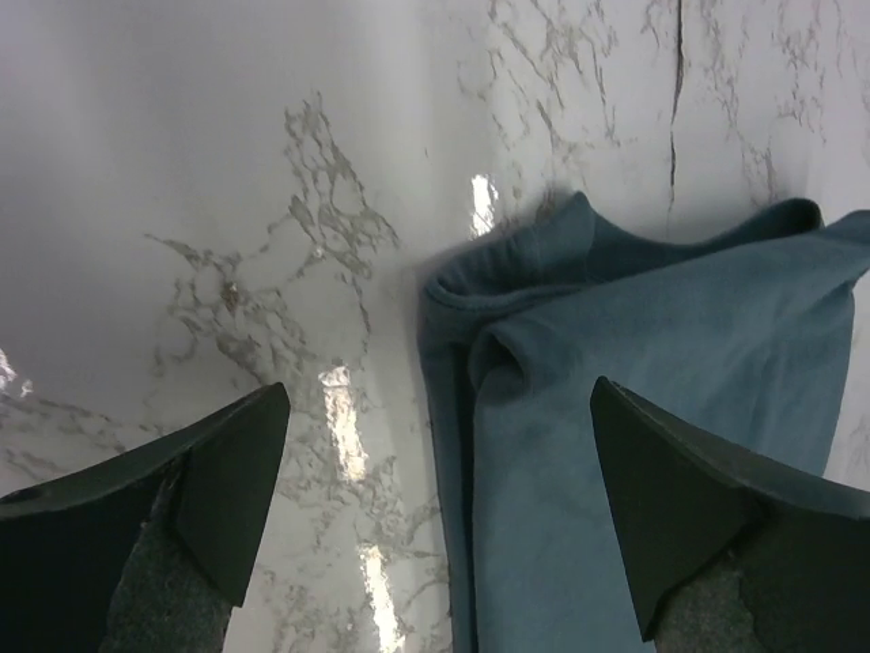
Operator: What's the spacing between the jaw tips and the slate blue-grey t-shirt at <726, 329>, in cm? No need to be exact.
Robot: Right now, the slate blue-grey t-shirt at <726, 329> is 12 cm from the gripper tips.
